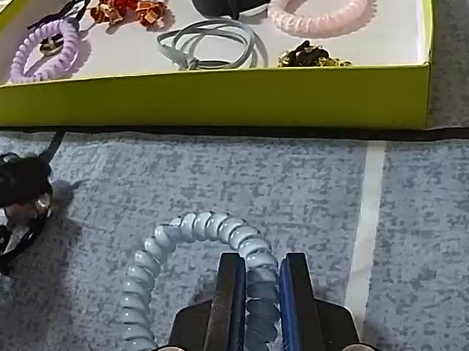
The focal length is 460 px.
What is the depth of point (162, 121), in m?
0.201
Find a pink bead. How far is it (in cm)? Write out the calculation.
Pixel: (350, 14)
Edge pixels: (268, 6), (367, 6)
Size in the image = 367 - 268 = 99 px
Physical size ≈ 5.2 cm
Depth = focal length · physical size / size in the image = 460 · 5.2 / 99 = 24.2 cm
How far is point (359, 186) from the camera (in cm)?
16.3
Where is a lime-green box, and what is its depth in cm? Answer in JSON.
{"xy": [121, 81], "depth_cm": 18.5}
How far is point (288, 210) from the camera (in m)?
0.163
